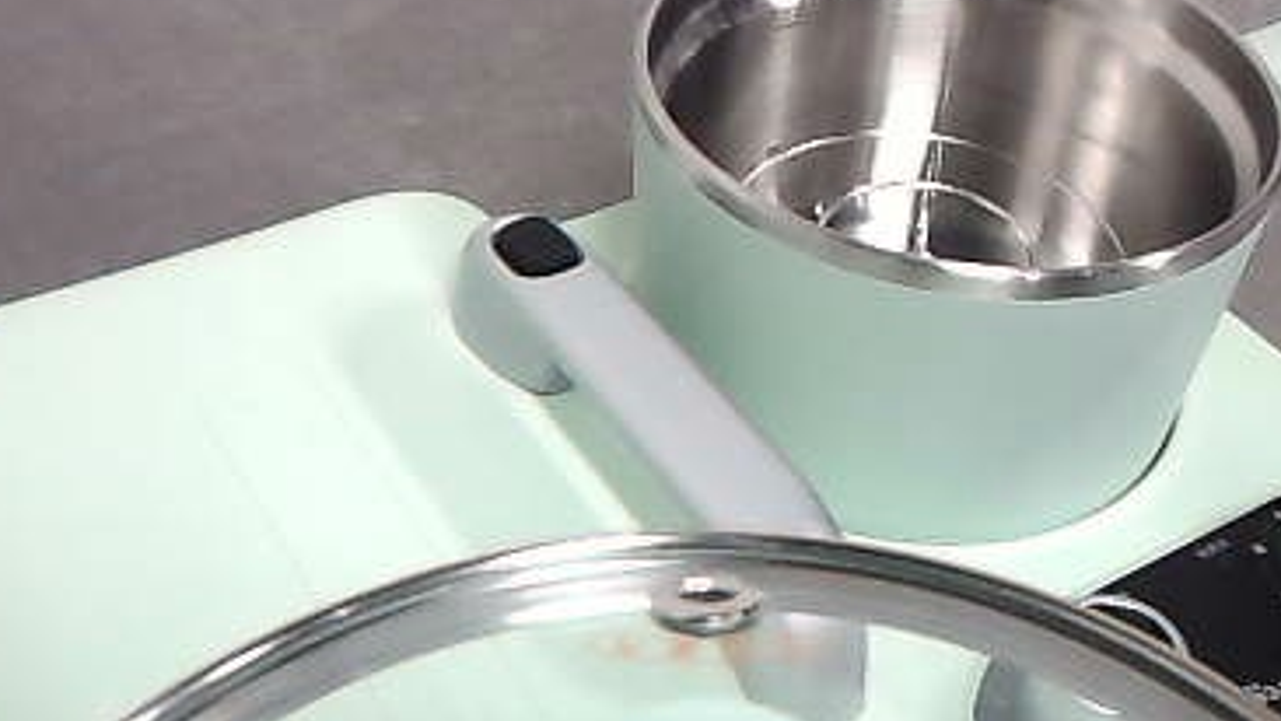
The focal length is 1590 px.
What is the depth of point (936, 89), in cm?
44.7
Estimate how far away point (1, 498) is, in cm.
34.2
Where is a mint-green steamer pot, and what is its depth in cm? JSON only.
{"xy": [964, 169], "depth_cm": 45.3}
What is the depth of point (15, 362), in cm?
37.1
